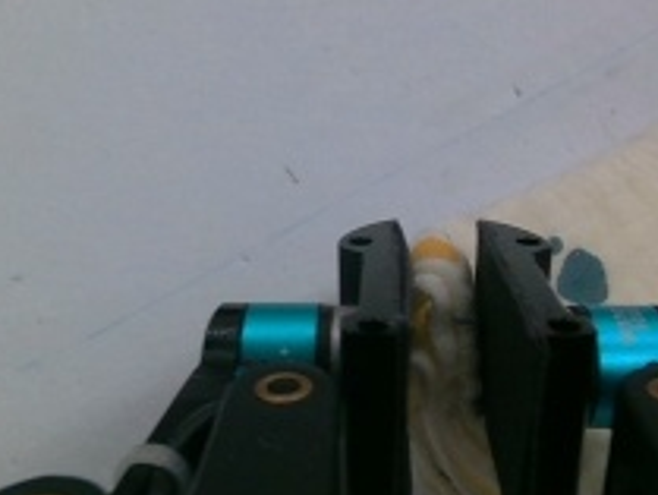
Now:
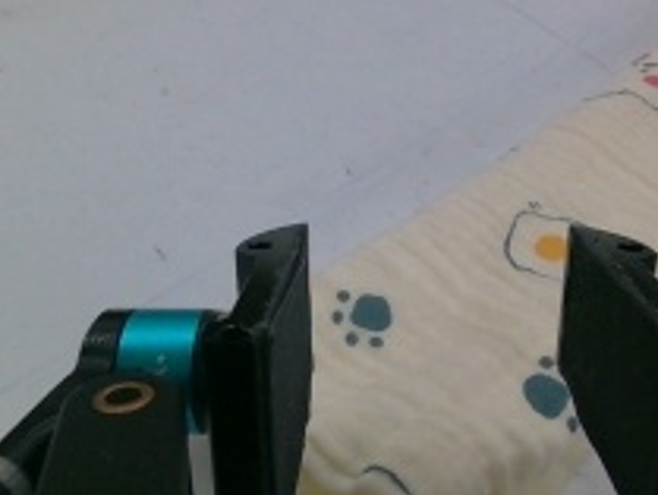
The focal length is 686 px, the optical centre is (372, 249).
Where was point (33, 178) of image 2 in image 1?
[141, 72]
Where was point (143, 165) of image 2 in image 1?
[270, 66]
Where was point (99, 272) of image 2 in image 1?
[218, 194]
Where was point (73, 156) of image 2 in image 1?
[189, 49]
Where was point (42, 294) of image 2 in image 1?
[150, 215]
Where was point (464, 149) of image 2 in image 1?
out of view
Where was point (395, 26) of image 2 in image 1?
out of view
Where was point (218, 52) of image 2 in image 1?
out of view
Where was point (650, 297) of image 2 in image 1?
on the gripper
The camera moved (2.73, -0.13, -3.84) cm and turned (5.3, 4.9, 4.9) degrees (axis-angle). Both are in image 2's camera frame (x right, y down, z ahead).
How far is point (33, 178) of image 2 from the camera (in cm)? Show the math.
Same point in image 1: (141, 72)
Lens distortion: small
Without the rotation = (141, 72) rotated by (-5.3, -4.9, -4.9) degrees = (67, 156)
Parallax in x = 67 − 33 = 34 px
Pixels from centre = 67 − 372 = -305 px
Depth = (focal length × move right − pixels from centre × move ahead) / parallax = (686 × 2.73 − (-305) × (-3.84)) / 34 = (1872.78 − 1171.2) / 34 = 701.58 / 34 = 20.6 cm
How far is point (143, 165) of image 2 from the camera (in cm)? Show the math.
Same point in image 1: (270, 66)
Lens distortion: small
Without the rotation = (270, 66) rotated by (-5.3, -4.9, -4.9) degrees = (199, 142)
Parallax in x = 199 − 143 = 56 px
Pixels from centre = 199 − 372 = -173 px
Depth = (focal length × move right − pixels from centre × move ahead) / parallax = (686 × 2.73 − (-173) × (-3.84)) / 56 = (1872.78 − 664.32) / 56 = 1208.46 / 56 = 21.6 cm
